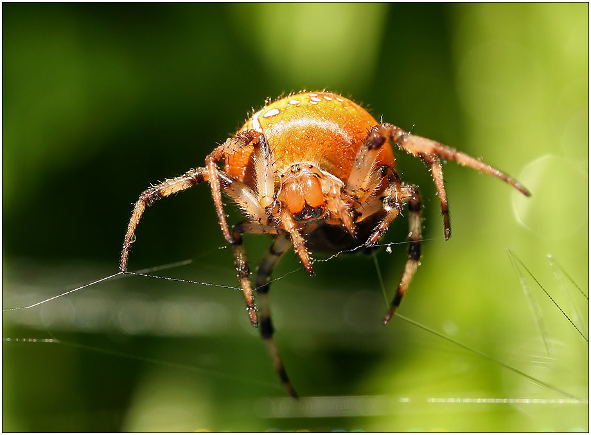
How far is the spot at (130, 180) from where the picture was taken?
9 centimetres

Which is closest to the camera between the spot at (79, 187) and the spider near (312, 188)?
the spider near (312, 188)

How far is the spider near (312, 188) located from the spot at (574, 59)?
4 centimetres

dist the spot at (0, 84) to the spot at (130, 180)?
2 centimetres

